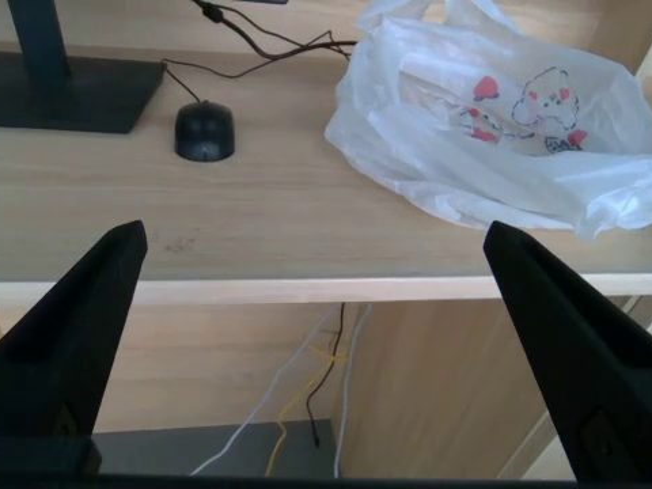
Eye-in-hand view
nearest pick (the spot at (155, 198), the spot at (173, 379)) = spot at (155, 198)
the spot at (606, 173) ↔ the spot at (473, 30) distance (cm) = 32.0
which farther the spot at (606, 173) or the spot at (473, 30) = spot at (473, 30)
farther of the spot at (519, 97) and the spot at (295, 79) = spot at (295, 79)
the spot at (190, 427) depth (cm) = 109.7
